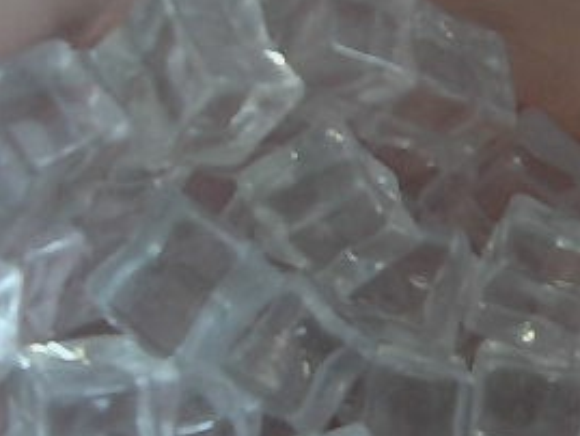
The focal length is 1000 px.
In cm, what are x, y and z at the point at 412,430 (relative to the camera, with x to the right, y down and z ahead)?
(2.4, 4.0, 19.3)

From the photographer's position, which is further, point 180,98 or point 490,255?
point 490,255

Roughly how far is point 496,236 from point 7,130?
0.093m

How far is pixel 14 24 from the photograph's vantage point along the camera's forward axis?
14.0cm

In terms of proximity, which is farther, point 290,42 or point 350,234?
point 350,234

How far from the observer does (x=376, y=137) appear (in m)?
0.181

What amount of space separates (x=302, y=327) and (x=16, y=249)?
5.5cm

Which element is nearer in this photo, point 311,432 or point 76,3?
point 76,3

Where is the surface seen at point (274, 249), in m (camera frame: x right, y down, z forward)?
(-0.003, 0.006, 0.181)

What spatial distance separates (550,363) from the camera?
0.634 ft

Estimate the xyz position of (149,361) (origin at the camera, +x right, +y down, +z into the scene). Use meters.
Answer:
(-0.023, 0.024, 0.172)

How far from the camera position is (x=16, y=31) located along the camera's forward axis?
0.465 ft

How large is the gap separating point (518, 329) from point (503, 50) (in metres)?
0.054

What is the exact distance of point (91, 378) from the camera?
0.544 ft

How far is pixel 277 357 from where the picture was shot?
0.607 ft

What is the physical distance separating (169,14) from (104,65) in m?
0.012

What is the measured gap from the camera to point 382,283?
0.620 feet

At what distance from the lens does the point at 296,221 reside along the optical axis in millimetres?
180

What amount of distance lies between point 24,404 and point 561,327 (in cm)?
9.9

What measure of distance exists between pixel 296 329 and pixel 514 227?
1.78 inches

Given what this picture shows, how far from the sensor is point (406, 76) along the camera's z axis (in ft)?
0.529
